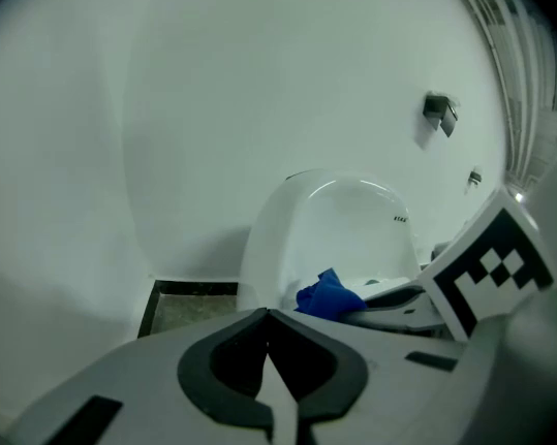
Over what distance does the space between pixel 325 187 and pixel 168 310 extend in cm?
70.3

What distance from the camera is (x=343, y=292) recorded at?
0.15 m

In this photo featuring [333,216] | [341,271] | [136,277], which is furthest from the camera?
[136,277]

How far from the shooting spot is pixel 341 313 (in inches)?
5.83

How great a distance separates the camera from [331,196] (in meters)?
0.21

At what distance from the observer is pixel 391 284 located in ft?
0.89

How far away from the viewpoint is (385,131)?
0.49m

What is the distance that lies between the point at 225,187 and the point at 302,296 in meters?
0.38

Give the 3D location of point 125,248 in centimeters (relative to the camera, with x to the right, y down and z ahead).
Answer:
(-47.1, 7.4, 35.1)

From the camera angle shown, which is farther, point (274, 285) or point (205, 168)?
point (205, 168)

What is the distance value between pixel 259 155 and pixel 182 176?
0.23 meters

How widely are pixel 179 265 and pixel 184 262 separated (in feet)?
0.09

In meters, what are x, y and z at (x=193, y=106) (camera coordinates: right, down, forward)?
(-0.206, -0.297, 0.313)

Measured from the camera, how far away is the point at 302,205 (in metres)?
0.19

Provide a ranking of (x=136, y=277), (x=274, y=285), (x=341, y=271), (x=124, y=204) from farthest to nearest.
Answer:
1. (x=136, y=277)
2. (x=124, y=204)
3. (x=341, y=271)
4. (x=274, y=285)

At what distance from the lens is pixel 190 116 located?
1.056ft

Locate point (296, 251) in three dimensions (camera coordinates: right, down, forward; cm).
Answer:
(2.1, 3.4, 18.3)

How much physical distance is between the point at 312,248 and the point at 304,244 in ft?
0.06

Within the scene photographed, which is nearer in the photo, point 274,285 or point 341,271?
point 274,285

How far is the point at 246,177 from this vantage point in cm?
44.1

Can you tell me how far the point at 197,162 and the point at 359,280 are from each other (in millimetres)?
483

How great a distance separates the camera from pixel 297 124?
0.41 metres

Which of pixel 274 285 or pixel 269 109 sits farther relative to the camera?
pixel 269 109
